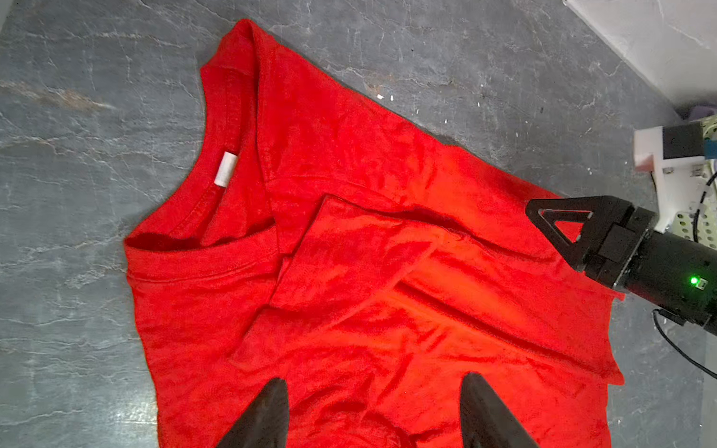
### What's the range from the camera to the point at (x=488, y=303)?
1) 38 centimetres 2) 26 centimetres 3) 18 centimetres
1)

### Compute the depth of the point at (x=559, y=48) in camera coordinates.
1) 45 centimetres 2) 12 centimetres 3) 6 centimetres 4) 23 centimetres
1)

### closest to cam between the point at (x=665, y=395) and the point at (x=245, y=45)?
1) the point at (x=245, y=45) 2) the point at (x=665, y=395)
1)

